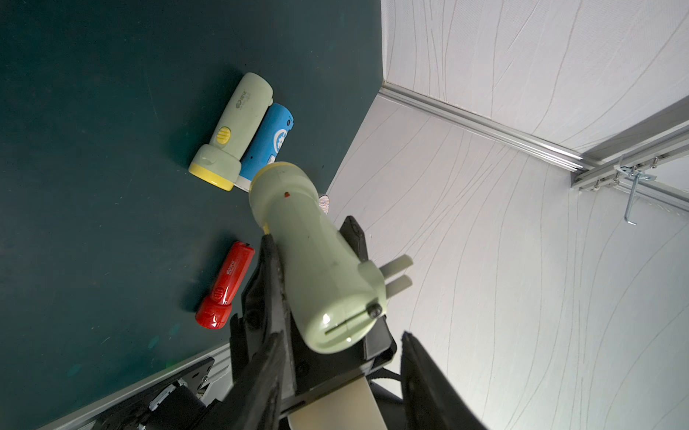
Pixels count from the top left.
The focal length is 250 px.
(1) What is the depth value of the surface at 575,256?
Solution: 60.2 cm.
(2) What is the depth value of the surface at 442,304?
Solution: 63.0 cm.
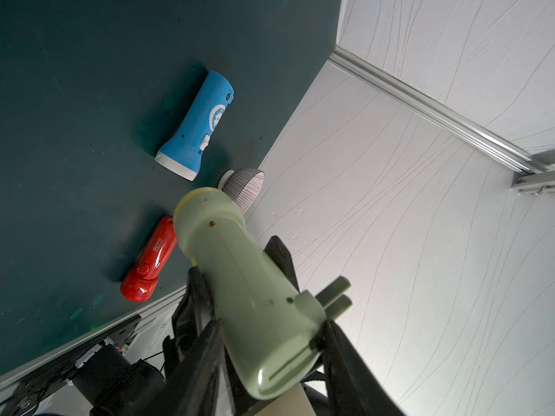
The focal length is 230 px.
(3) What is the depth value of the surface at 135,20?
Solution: 16.8 cm.
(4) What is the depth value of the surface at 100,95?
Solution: 17.8 cm.
